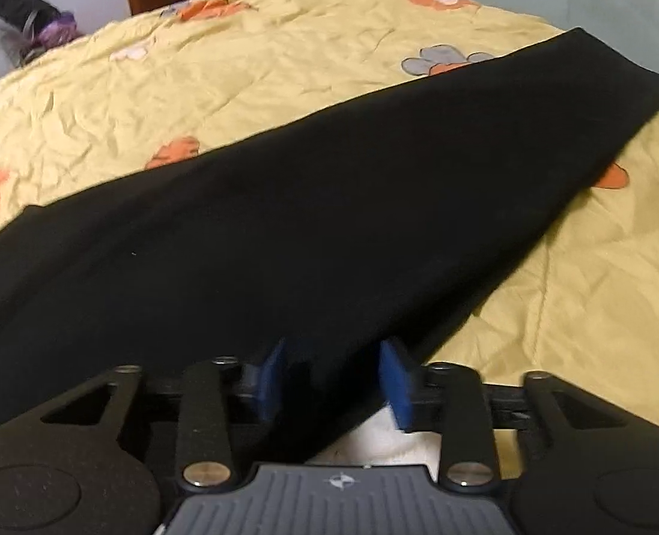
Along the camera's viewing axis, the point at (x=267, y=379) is 10.6 centimeters out.
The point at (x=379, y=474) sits 6.3 centimeters from the camera.
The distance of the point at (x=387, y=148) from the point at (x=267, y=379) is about 18.5 centimeters.
